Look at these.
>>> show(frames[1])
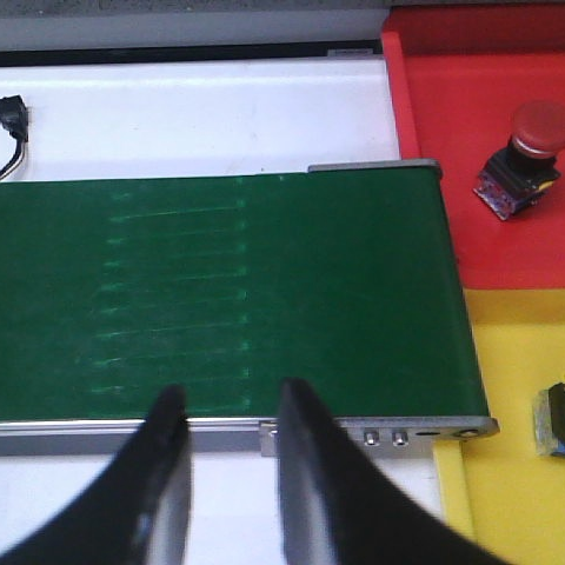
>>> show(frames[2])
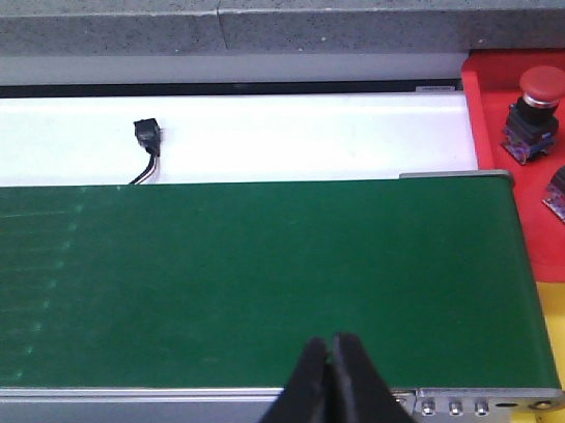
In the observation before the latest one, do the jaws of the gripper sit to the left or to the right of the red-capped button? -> left
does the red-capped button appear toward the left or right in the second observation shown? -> right
